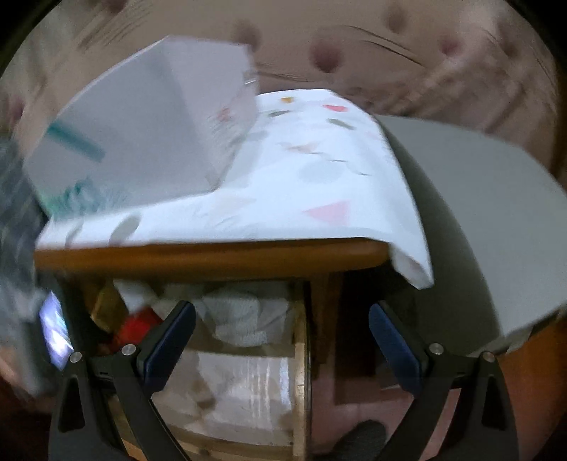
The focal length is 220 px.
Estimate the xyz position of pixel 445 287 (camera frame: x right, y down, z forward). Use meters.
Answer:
(0.147, 0.042, 0.154)

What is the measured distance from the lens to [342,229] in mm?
109

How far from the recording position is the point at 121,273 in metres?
0.140

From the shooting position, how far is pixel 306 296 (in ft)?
0.856

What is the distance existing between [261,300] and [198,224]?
16.5cm

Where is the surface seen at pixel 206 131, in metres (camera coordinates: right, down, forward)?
(-0.053, -0.076, 0.131)

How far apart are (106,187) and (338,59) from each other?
0.441 metres

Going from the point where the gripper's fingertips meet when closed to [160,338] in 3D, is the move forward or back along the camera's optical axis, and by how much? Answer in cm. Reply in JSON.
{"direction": "back", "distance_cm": 5.7}

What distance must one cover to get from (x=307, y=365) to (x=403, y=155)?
0.924ft

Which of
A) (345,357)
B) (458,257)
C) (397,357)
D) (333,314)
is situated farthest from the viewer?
(345,357)

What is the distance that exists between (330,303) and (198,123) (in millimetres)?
210

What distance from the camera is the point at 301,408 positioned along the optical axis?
172 mm

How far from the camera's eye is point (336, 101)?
0.964 feet

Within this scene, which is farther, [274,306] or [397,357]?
[274,306]

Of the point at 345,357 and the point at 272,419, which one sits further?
the point at 345,357

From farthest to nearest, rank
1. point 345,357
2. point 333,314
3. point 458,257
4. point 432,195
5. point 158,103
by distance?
point 345,357
point 333,314
point 432,195
point 458,257
point 158,103

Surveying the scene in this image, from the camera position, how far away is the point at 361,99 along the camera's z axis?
0.380 meters

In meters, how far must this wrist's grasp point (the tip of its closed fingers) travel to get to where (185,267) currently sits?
0.066

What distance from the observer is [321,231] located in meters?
0.110

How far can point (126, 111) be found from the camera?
0.317 feet

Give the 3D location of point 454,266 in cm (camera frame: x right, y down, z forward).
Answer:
(14.6, 2.2, 14.2)

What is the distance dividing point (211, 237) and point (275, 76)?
418mm

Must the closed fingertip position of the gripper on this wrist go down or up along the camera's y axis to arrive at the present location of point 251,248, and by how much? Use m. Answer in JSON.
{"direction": "up", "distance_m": 0.032}

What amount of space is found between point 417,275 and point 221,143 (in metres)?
0.175

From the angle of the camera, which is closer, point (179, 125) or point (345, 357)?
point (179, 125)

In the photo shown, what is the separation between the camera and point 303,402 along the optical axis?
176 mm

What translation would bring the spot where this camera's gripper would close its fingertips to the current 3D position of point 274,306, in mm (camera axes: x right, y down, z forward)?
(-11, 46, 138)
